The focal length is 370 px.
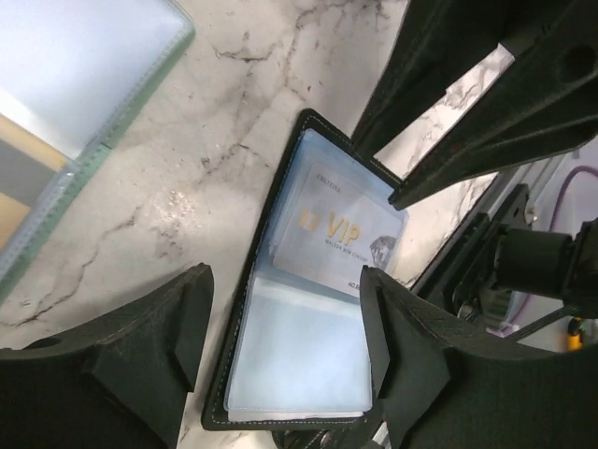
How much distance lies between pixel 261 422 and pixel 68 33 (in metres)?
0.168

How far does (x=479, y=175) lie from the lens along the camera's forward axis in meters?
0.154

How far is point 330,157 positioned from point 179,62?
3.20 inches

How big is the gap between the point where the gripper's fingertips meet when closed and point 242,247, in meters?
0.033

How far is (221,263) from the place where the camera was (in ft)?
0.545

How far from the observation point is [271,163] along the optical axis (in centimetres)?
17.9

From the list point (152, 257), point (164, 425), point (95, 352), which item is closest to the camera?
point (95, 352)

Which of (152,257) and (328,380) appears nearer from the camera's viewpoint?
(152,257)

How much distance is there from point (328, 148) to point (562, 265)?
0.852 feet

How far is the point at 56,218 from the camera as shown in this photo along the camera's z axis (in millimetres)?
120

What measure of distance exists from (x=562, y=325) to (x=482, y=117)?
0.669m

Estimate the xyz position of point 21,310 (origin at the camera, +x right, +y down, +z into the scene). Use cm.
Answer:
(-9.1, 2.6, 11.7)

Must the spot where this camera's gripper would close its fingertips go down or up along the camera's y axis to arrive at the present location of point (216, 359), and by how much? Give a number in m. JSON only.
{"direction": "down", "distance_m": 0.042}

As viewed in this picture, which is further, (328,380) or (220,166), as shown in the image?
(328,380)

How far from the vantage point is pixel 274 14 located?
0.560 ft

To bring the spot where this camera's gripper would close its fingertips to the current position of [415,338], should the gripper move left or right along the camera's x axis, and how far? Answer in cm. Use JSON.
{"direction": "right", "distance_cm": 3.3}

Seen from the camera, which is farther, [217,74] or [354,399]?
[354,399]

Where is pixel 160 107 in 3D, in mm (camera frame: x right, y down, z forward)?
(-55, -47, 140)

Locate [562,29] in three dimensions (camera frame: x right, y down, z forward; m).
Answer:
(0.068, -0.052, 0.095)

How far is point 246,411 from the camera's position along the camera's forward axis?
0.163 metres

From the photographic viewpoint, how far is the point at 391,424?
4.28 inches

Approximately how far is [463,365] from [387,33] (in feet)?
0.734

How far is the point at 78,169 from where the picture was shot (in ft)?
0.379

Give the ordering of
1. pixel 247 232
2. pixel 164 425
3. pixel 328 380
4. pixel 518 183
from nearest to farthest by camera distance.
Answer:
pixel 164 425 < pixel 247 232 < pixel 328 380 < pixel 518 183

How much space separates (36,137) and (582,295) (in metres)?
0.364

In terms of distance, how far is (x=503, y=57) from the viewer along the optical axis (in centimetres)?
35.2

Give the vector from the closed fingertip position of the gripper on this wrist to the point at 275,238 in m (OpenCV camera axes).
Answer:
(-0.006, -0.014, 0.023)
